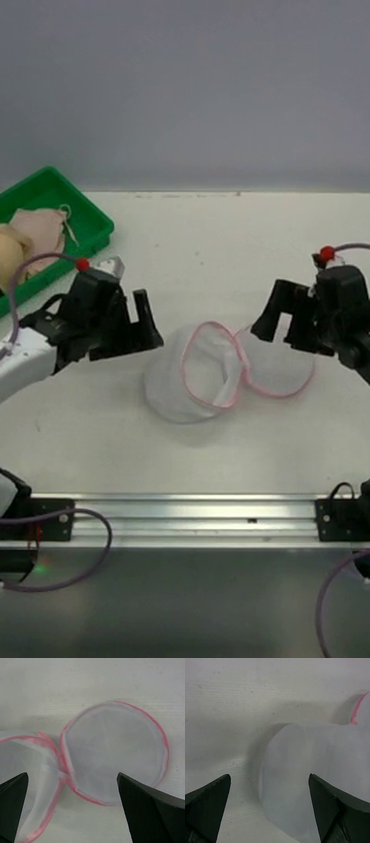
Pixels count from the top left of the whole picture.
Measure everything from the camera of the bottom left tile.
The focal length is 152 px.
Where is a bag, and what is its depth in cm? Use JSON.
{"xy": [12, 769], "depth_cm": 35.5}
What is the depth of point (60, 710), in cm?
28.4
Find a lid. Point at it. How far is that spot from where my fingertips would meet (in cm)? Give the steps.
Where the fingertips would meet: at (71, 771), depth ≈ 14.9 cm
Lid: at (116, 751), depth ≈ 24.8 cm
Ahead = object depth - fingertip depth = 24.8 - 14.9 = 9.9 cm
Right of the fingertips ≈ 7.2 cm
Down from the fingertips ≈ -2.1 cm
Total distance = √(ahead² + right² + down²) = √(9.9² + 7.2² + (-2.1)²) = 12.4 cm
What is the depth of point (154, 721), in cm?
21.7
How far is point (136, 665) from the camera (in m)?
0.218
